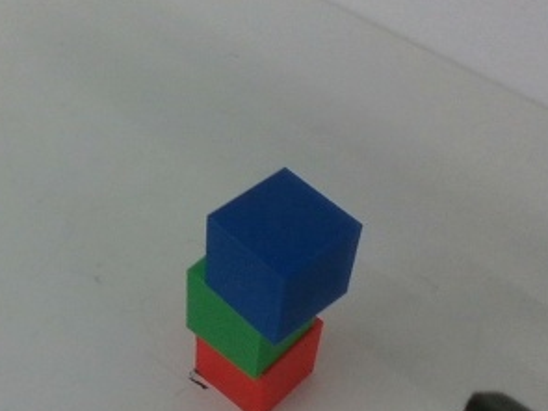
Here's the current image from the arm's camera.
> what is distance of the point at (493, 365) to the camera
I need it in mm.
523 millimeters
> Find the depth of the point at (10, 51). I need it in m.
0.690 meters
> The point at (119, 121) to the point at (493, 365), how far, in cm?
31.7 centimeters
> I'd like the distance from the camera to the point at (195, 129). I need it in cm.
64.5 centimeters
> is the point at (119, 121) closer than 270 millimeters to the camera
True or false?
False
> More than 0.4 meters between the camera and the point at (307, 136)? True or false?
True
